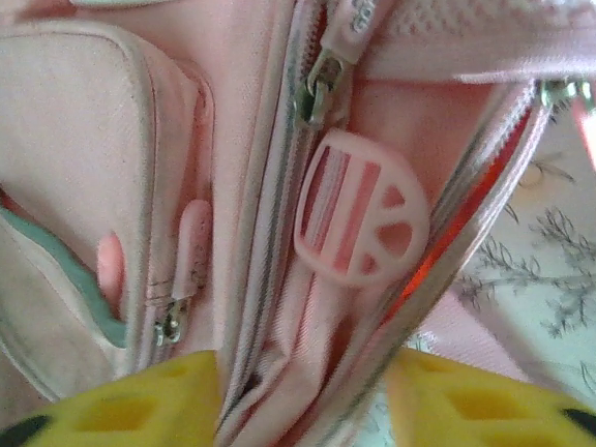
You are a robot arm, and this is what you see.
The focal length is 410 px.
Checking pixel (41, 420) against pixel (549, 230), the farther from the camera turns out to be pixel (549, 230).
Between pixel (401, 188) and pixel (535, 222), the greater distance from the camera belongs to pixel (535, 222).
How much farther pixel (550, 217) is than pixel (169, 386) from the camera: 1.4 inches.
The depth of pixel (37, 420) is 2.5 inches.
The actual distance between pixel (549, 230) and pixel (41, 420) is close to 4.8 inches.
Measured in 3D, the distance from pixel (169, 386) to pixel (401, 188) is 2.3 inches.
